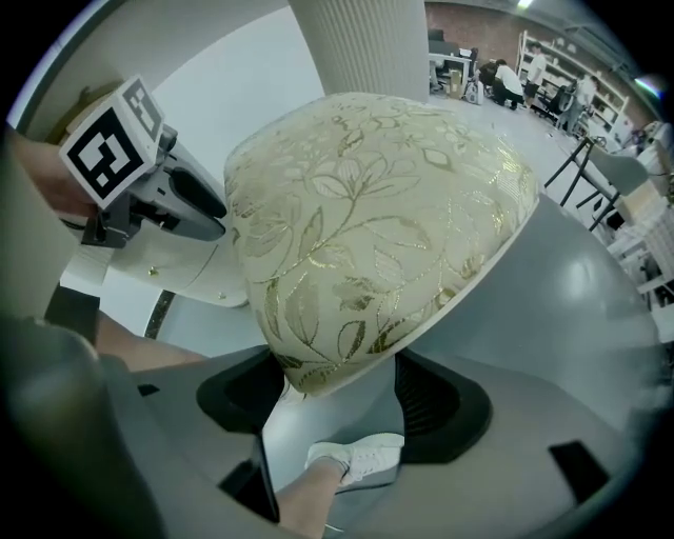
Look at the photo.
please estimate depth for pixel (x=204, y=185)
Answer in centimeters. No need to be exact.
About 17 cm.
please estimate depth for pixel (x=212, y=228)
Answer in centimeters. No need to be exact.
About 15 cm.
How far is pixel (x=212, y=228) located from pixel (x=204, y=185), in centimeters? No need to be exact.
About 8 cm.
